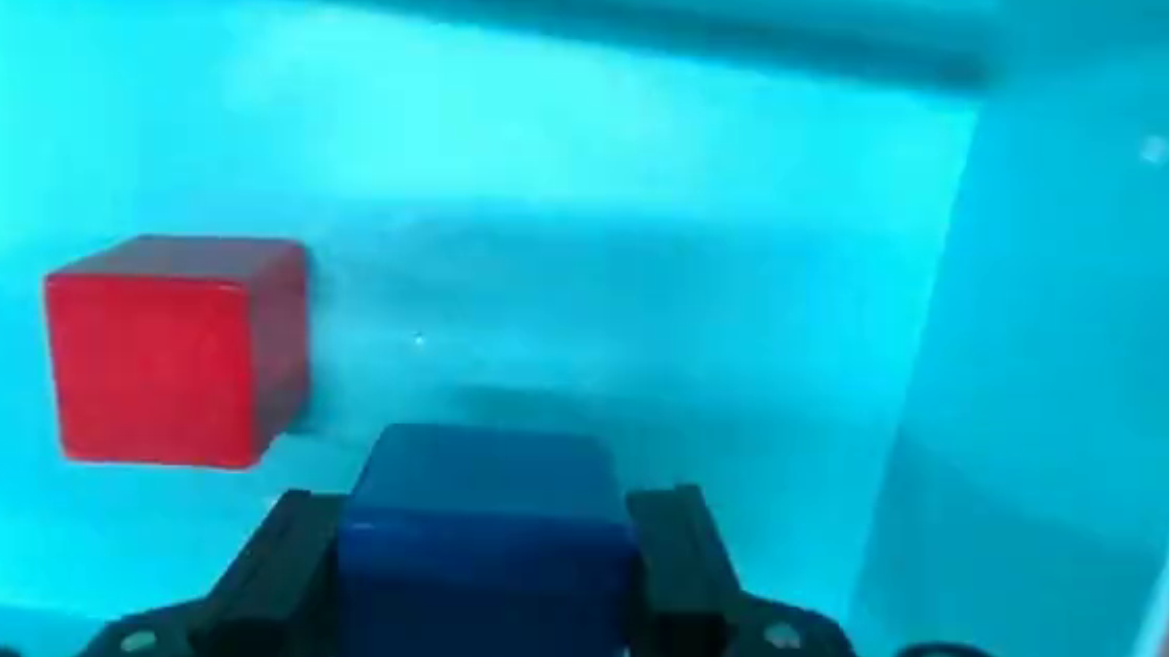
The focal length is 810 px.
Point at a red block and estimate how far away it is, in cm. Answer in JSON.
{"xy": [174, 353], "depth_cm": 18.9}
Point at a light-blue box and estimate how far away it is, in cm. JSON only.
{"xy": [581, 134], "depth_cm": 23.0}
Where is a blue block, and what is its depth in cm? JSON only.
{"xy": [481, 593], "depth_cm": 12.3}
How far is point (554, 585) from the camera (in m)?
0.123
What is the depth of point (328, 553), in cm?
12.1
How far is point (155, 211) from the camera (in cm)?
23.5
